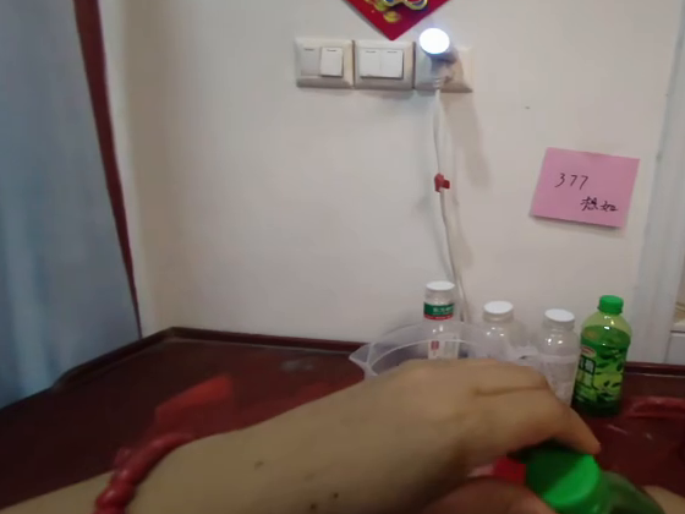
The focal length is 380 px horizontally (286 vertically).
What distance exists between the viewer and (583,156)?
452mm

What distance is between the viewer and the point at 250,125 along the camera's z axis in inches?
25.91

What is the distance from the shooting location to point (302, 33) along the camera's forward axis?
56.4 cm

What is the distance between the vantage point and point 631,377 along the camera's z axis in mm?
533

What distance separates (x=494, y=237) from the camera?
560 mm

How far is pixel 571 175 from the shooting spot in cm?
47.2

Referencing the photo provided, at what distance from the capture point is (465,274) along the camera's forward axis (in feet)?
1.971

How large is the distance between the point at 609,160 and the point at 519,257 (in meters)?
0.237

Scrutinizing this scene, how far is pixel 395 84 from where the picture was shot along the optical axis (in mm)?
533

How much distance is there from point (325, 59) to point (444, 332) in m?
0.530

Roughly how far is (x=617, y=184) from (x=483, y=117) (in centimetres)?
23.6

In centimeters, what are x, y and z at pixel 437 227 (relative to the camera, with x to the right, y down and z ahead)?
(13.6, -5.8, 58.0)

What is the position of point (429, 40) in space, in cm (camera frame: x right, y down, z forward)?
(9.2, -34.2, 42.5)

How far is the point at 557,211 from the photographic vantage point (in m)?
0.497

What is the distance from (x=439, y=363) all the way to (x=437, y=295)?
371 mm

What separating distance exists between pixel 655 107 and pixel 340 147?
467 mm

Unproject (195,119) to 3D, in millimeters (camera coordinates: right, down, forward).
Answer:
(-211, -285, 703)
